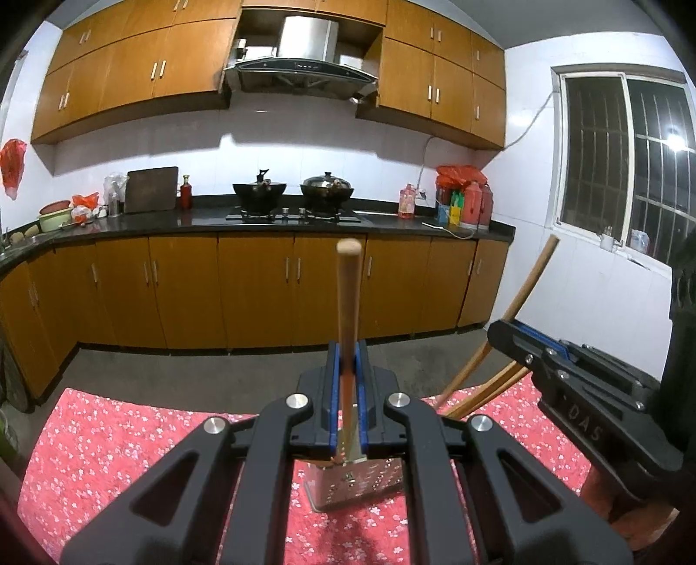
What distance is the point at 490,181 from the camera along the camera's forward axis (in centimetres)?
188.0

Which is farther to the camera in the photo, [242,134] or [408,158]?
[408,158]

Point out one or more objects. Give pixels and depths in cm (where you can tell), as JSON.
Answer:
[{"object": "barred window", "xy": [627, 165]}, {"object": "red flowered tablecloth", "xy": [130, 439]}, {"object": "upright wooden handle", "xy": [348, 296]}, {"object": "perforated metal utensil holder", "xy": [357, 484], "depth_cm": 22.8}, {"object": "grey floor", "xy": [195, 373], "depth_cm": 122.2}]

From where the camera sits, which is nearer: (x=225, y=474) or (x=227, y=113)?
(x=225, y=474)

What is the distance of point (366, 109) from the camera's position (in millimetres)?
1494

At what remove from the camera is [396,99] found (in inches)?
52.65

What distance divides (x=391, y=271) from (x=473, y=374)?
0.824 m

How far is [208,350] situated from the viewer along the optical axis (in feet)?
4.682

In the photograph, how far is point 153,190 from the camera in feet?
4.475

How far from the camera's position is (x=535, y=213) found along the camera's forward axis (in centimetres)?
150.6

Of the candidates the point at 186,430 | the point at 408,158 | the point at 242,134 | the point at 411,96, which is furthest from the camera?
the point at 408,158

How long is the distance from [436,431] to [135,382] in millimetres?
1578

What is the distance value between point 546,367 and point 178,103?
6.187 ft

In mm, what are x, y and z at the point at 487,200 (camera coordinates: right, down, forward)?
(1089, -650, 1803)

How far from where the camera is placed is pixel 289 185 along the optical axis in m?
1.705

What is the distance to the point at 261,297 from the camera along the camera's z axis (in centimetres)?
135.2

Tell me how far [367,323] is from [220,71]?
174.2 cm

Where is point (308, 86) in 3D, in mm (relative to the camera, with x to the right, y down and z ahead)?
(-240, -1232, 1323)
